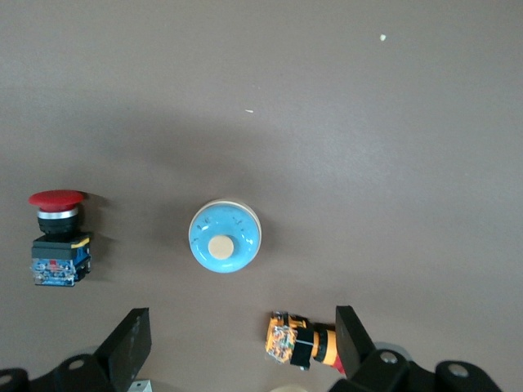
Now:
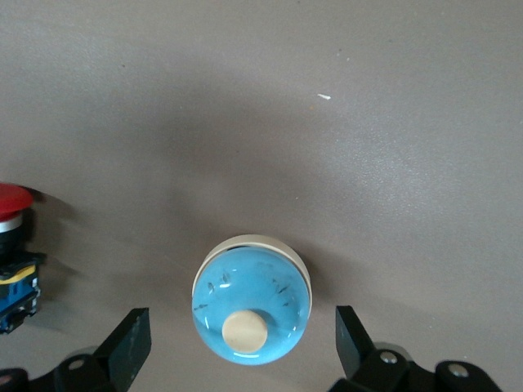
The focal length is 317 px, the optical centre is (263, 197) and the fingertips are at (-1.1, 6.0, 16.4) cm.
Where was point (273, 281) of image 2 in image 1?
[233, 218]
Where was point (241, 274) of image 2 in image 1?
[215, 217]
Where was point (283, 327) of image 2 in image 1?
[243, 244]
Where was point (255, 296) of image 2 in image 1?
[224, 227]
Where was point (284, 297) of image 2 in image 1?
[241, 226]
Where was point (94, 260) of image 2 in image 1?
[124, 230]
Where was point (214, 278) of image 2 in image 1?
[200, 222]
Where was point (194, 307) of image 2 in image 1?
[191, 243]
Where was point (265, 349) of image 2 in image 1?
[235, 257]
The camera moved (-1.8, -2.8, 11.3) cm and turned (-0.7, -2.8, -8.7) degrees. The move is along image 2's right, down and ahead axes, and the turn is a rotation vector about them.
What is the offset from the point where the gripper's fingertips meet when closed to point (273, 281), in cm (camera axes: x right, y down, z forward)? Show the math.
Match in image 1: (233, 218)
Lens distortion: small
Corrected for the turn = (233, 218) rotated by (0.7, 2.8, 8.7) degrees = (246, 210)
Shift in y = 210 - 281 = -71 px
Pixels from centre = 210 - 197 = 13 px
Depth = (focal length * move down - pixels from centre * move ahead) / shift = (317 * (-2.8) - 13 * 11.3) / (-71) = (-887.6 - 146.9) / (-71) = -1034.5 / (-71) = 14.6 cm
Right of the camera = (x - centre x) * depth / focal length = (273 - 263) * 14.6 / 317 = 0.5 cm
Down from the camera = (y - centre y) * depth / focal length = (281 - 197) * 14.6 / 317 = 3.9 cm
Offset = (right, down, depth) - fingertips = (0.5, 3.9, 14.6) - (-1.1, 6.0, 16.4) = (1.6, -2.1, -1.8) cm
Between the fingers? no
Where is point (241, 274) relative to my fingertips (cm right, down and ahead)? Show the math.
Match in image 1: (215, 217)
Lens distortion: small
Corrected for the turn = (215, 217) rotated by (0.7, 2.8, 8.7) degrees = (229, 207)
Shift in y = 207 - 274 = -67 px
Pixels from centre = 207 - 197 = 10 px
Depth = (focal length * move down - pixels from centre * move ahead) / shift = (317 * (-2.8) - 10 * 11.3) / (-67) = (-887.6 - 113) / (-67) = -1000.6 / (-67) = 14.9 cm
Right of the camera = (x - centre x) * depth / focal length = (241 - 263) * 14.9 / 317 = -1.0 cm
Down from the camera = (y - centre y) * depth / focal length = (274 - 197) * 14.9 / 317 = 3.6 cm
Offset = (right, down, depth) - fingertips = (-1.0, 3.6, 14.9) - (-1.1, 6.0, 16.4) = (0.1, -2.4, -1.5) cm
Between the fingers? no
